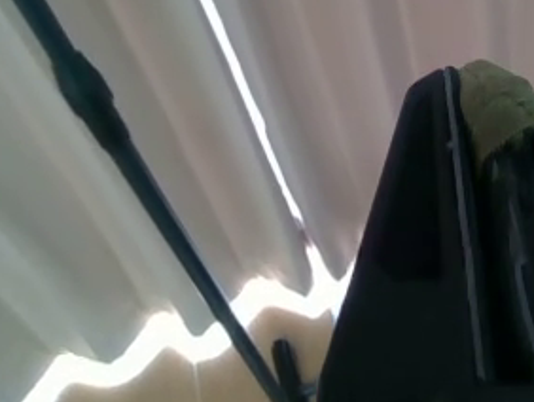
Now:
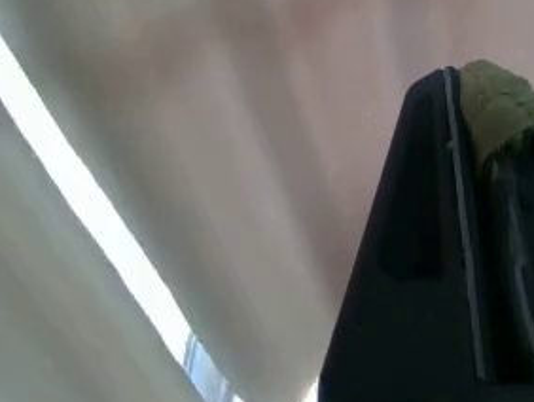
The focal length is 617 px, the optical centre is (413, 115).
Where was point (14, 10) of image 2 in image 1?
out of view
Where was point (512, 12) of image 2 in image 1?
out of view
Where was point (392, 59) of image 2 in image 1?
out of view
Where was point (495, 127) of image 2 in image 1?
on the gripper
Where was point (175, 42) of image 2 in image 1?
out of view
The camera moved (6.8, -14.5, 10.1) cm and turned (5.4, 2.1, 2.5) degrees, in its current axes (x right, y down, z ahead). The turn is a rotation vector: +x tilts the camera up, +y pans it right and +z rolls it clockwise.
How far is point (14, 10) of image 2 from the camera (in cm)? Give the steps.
Same point in image 1: out of view, so can't triangulate
Depth ~ 54.9 cm
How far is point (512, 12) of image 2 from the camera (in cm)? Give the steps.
Same point in image 1: out of view, so can't triangulate
Depth ~ 81.6 cm
